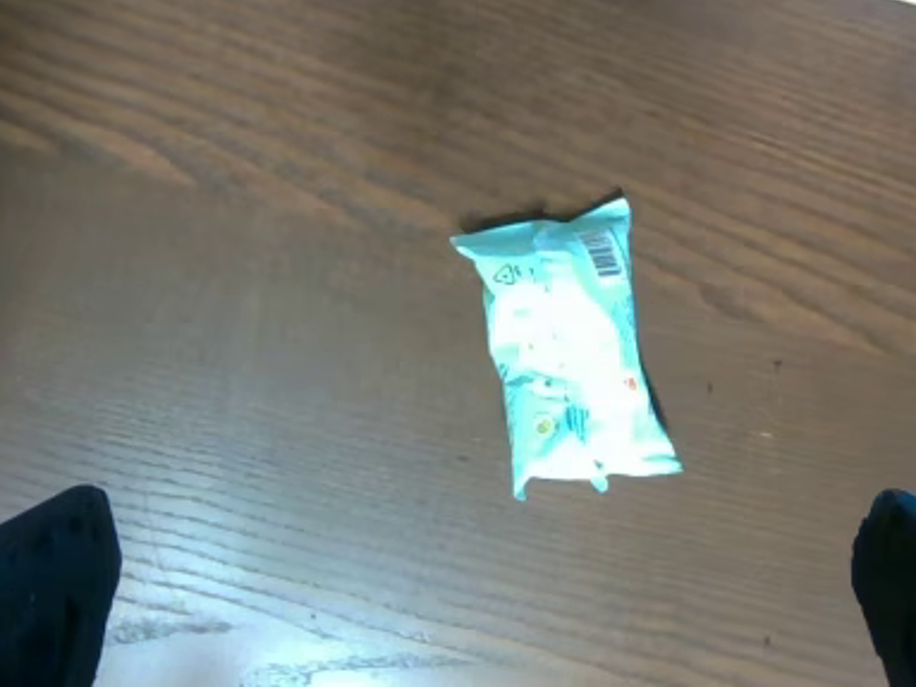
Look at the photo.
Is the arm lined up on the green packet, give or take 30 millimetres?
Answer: nope
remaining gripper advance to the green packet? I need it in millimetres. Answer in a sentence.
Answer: Along the tool axis, the green packet sits beyond the tool tip by 228 millimetres.
